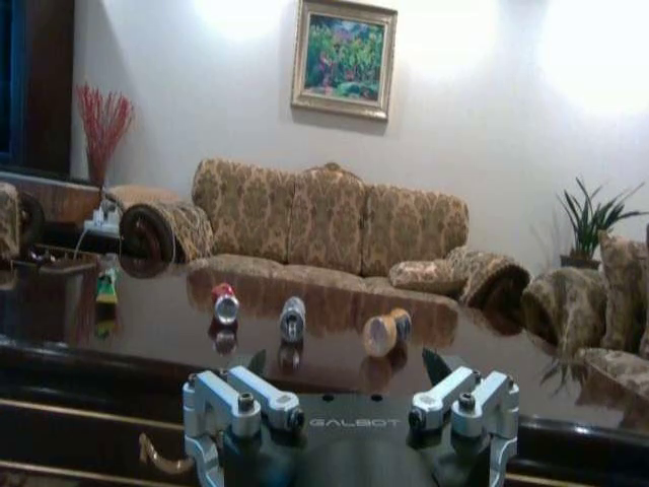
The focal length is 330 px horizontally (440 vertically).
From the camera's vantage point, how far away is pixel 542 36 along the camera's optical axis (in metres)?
2.66

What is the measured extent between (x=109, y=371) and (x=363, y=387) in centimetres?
47.8

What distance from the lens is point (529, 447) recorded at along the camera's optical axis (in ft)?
2.03

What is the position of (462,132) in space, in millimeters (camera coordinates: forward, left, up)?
(2709, -1116, 715)

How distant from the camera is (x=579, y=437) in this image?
1.977ft

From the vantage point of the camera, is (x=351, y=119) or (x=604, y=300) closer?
(x=604, y=300)

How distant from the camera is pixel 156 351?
25.11 inches

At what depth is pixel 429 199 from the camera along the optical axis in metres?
2.44

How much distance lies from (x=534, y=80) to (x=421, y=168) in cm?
106.5

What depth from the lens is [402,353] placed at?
0.81m

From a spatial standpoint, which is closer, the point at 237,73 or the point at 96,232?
the point at 96,232

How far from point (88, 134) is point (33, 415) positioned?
2.39m

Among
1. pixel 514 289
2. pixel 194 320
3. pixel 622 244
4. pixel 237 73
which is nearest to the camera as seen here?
pixel 194 320

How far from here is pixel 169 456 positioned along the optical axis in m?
0.65

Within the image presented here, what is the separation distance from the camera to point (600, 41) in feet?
8.72

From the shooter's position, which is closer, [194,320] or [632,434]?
[632,434]

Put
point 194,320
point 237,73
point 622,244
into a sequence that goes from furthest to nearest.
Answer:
point 237,73 → point 622,244 → point 194,320

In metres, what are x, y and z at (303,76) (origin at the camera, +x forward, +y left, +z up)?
(2.694, 0.197, 1.052)

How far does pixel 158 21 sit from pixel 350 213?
1.96m

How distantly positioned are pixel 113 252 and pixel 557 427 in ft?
7.09

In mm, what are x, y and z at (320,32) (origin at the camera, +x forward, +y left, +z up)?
(2663, 55, 1307)

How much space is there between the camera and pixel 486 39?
2663 millimetres

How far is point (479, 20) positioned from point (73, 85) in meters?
3.32
